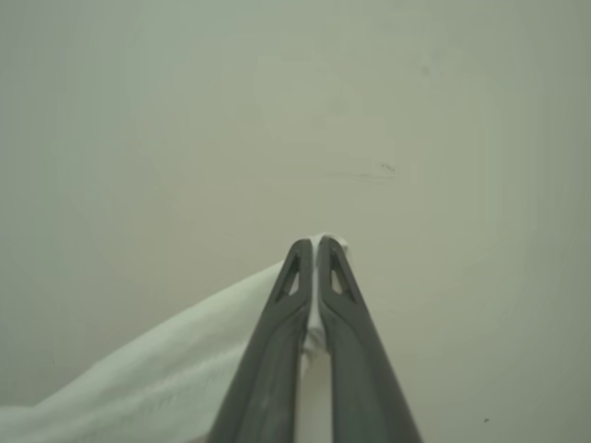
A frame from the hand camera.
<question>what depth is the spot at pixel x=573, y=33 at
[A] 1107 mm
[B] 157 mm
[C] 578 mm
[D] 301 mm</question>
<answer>[D]</answer>
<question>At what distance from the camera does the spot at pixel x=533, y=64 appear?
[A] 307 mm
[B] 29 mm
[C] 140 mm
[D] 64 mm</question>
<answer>[A]</answer>
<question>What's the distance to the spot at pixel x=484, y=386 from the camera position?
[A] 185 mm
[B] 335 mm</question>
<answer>[B]</answer>
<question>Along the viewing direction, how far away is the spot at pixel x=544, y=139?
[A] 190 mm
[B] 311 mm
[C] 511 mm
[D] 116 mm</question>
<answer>[B]</answer>
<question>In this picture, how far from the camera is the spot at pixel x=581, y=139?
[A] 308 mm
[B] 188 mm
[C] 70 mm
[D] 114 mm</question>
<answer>[A]</answer>
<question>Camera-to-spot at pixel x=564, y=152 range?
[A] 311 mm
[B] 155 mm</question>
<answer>[A]</answer>
